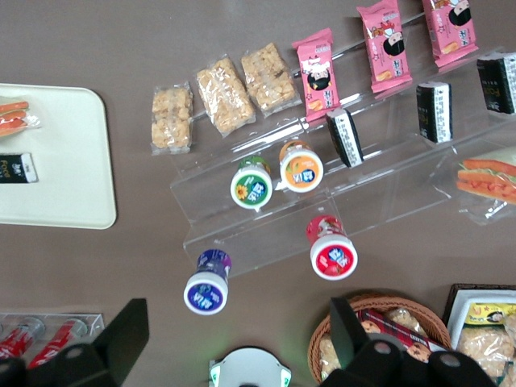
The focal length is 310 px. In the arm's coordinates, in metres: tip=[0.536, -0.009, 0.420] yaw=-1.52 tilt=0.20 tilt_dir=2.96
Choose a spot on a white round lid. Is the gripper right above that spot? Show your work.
White round lid: pixel (251, 181)
Going straight down, the gripper lands at: (263, 169)
Gap right in the picture ≈ -0.016 m
Gap up in the picture ≈ -0.013 m
Picture right, in the arm's axes = (cos(yaw), sin(yaw)) = (cos(-1.52), sin(-1.52)) = (0.051, -0.999)
Picture up, in the arm's axes = (-sin(yaw), cos(yaw)) = (0.999, 0.051)
Move = gap right × picture right + gap up × picture up = -0.016 × (0.051, -0.999) + (-0.013) × (0.999, 0.051) = (-0.014, 0.015) m
Target = tip + move = (0.536, -0.009) + (-0.014, 0.015) = (0.522, 0.006) m
Length of the move = √((-0.014)² + 0.015²) = 0.021 m
Lined up (within 0.02 m)? 0.021 ≥ 0.02, so no
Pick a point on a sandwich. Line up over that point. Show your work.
Sandwich: pixel (486, 175)
Going straight down, the gripper lands at: (263, 169)
Gap right in the picture ≈ 0.272 m
Gap up in the picture ≈ -0.006 m
Picture right, in the arm's axes = (cos(yaw), sin(yaw)) = (cos(-1.52), sin(-1.52)) = (0.051, -0.999)
Picture up, in the arm's axes = (-sin(yaw), cos(yaw)) = (0.999, 0.051)
Move = gap right × picture right + gap up × picture up = 0.272 × (0.051, -0.999) + (-0.006) × (0.999, 0.051) = (0.008, -0.272) m
Target = tip + move = (0.536, -0.009) + (0.008, -0.272) = (0.544, -0.281) m
Length of the move = √(0.008² + (-0.272)²) = 0.272 m
Already lined up (within 0.02 m)? 0.272 ≥ 0.02, so no
